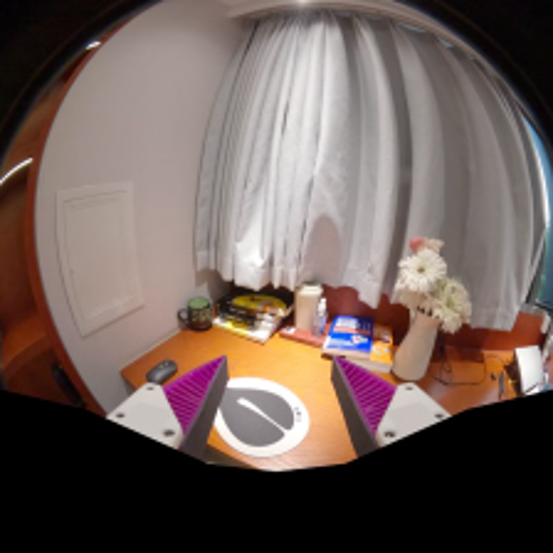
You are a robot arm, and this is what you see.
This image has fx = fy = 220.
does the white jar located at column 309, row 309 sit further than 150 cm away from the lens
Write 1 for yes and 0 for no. 0
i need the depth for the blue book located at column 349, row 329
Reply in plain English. Depth: 68.3 cm.
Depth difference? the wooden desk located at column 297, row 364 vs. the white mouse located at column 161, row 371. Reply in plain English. My estimate is 12.0 cm.
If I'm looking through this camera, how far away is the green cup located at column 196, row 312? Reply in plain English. Estimated at 68.6 cm.
